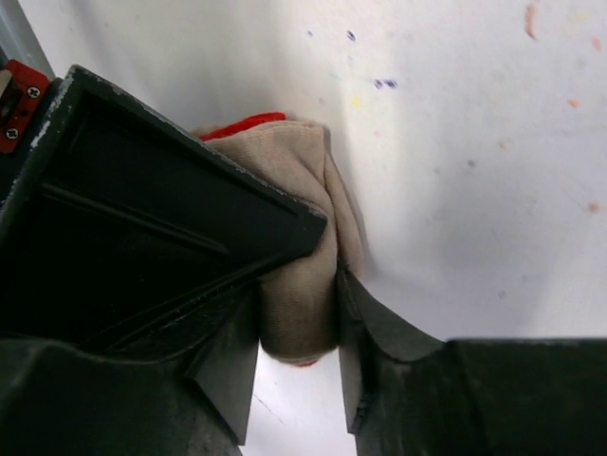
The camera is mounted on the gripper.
Between the surface at (347, 363) and the surface at (55, 73), the nearer to the camera turns out to be the surface at (347, 363).
Measured from the camera, the surface at (415, 330) is 8.4 cm away.
The surface at (420, 424) has a depth from the camera of 4.5 cm.
Comparing the surface at (224, 212) with the surface at (78, 247), the object at greater depth is the surface at (224, 212).
The surface at (55, 73) and the surface at (224, 212) are 15.9 cm apart.
The depth of the surface at (510, 32) is 8.4 cm.
The surface at (420, 424) lies at a distance from the surface at (78, 247) of about 7.6 cm.
